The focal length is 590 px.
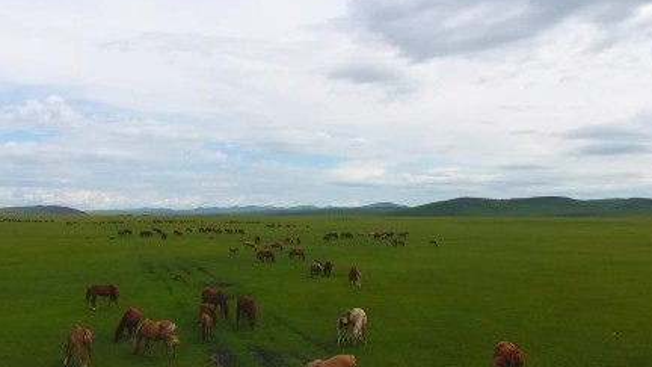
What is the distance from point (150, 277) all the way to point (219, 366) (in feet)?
72.4

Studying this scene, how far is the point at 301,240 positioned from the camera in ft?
247

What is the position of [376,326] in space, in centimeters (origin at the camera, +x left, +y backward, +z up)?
(-225, -2636, -646)

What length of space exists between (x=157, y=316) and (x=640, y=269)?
37451mm

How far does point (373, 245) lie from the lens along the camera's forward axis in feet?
227

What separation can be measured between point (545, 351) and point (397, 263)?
88.2 ft

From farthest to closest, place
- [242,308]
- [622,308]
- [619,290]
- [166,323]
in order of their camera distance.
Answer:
[619,290], [622,308], [242,308], [166,323]

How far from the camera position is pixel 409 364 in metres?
20.7

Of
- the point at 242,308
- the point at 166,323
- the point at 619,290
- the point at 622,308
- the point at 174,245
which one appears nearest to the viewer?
the point at 166,323

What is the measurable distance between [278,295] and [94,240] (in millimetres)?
46526

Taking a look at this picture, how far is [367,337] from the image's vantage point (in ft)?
80.0

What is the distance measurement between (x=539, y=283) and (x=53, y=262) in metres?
38.1

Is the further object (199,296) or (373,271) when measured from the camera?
(373,271)

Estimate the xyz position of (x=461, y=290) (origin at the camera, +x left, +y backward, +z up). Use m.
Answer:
(-8.06, -35.58, -6.47)

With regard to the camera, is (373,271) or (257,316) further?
(373,271)

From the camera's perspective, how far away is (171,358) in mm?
21096

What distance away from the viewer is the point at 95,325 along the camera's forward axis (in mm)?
26125

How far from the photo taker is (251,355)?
71.1 feet

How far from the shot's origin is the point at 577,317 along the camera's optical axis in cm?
2855

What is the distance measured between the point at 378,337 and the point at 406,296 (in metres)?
9.45

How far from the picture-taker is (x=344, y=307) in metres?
30.3

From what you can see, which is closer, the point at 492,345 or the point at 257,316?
the point at 492,345

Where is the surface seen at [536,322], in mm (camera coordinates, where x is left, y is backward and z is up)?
(-9679, -27465, -6443)
